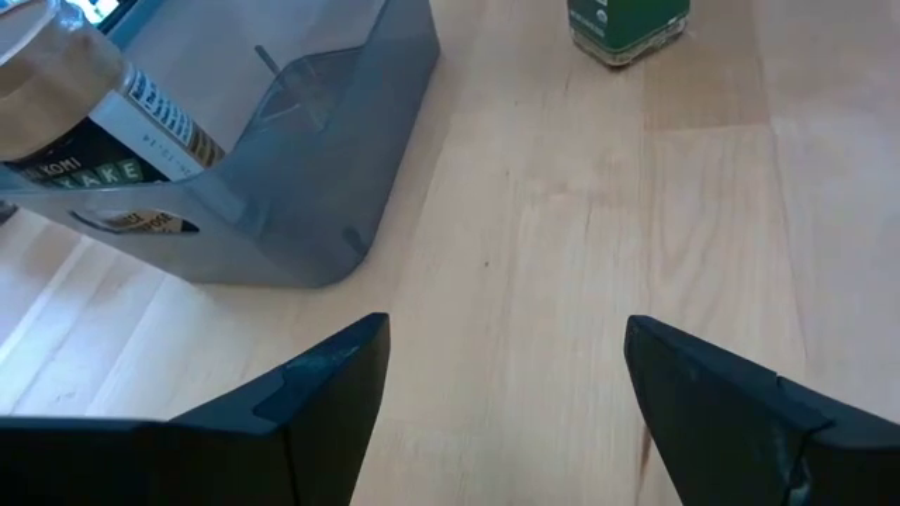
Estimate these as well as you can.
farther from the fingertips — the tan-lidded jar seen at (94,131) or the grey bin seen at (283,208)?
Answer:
The tan-lidded jar
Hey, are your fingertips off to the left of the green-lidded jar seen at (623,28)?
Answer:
Yes
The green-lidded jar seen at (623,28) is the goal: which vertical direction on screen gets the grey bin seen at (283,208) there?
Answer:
Up
